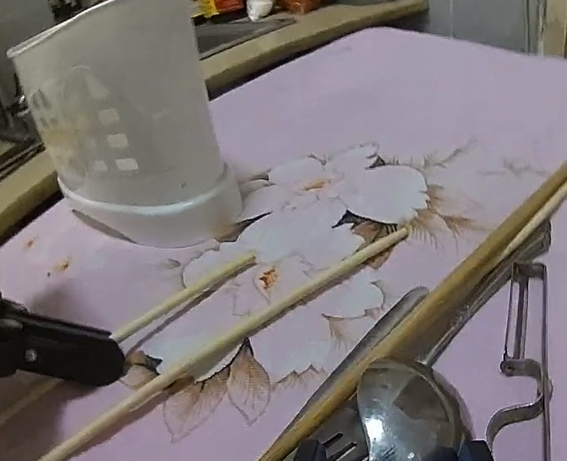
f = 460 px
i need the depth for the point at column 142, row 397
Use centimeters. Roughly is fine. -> 16
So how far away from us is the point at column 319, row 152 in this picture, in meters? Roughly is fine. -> 0.28
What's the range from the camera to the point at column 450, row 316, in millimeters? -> 162
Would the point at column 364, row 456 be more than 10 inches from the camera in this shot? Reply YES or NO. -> NO
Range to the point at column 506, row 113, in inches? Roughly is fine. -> 11
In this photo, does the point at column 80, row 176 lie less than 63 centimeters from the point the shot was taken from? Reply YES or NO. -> YES
